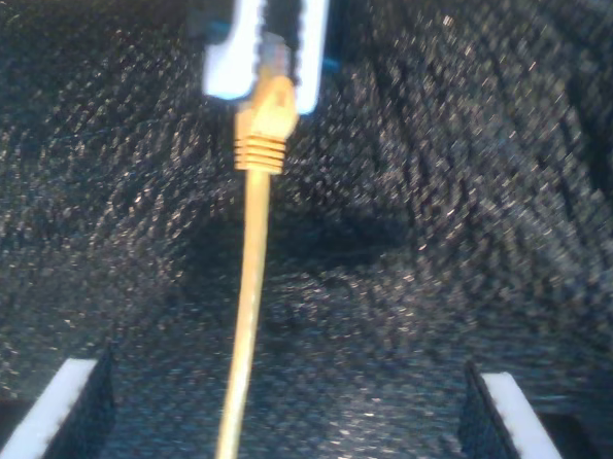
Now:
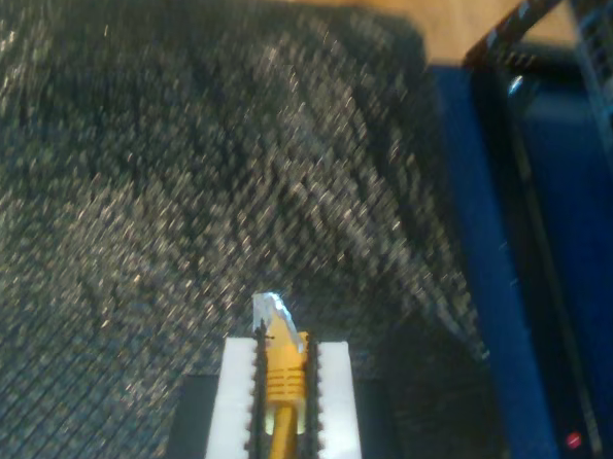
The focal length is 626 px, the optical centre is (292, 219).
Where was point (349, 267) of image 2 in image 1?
[548, 298]
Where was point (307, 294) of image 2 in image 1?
[494, 328]
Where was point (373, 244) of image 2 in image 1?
[580, 271]
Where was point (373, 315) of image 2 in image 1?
[574, 355]
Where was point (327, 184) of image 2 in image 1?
[526, 201]
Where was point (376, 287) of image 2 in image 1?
[580, 323]
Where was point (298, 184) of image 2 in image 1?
[490, 202]
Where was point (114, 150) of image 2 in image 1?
[292, 174]
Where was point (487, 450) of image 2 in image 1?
out of view
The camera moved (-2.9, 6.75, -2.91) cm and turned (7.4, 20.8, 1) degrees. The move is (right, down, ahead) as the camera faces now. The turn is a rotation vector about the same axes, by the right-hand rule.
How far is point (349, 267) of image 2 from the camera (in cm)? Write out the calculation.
Match in image 1: (548, 298)
Lens distortion: small
Corrected for the turn = (548, 298) rotated by (-7.4, -20.8, -1) degrees = (312, 371)
Disparity in y = 371 - 267 = 104 px
Pixels from centre = 371 - 219 = 152 px
Depth = (focal length · move down - pixels from centre · move ahead) / disparity = (626 · 6.75 - 152 · (-2.91)) / 104 = (4225.5 - (-442.32)) / 104 = 4667.82 / 104 = 44.9 cm
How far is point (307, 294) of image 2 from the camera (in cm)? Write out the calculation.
Match in image 1: (494, 328)
Lens distortion: small
Corrected for the turn = (494, 328) rotated by (-7.4, -20.8, -1) degrees = (265, 405)
Disparity in y = 405 - 294 = 111 px
Pixels from centre = 405 - 219 = 186 px
Depth = (focal length · move down - pixels from centre · move ahead) / disparity = (626 · 6.75 - 186 · (-2.91)) / 111 = (4225.5 - (-541.26)) / 111 = 4766.76 / 111 = 42.9 cm
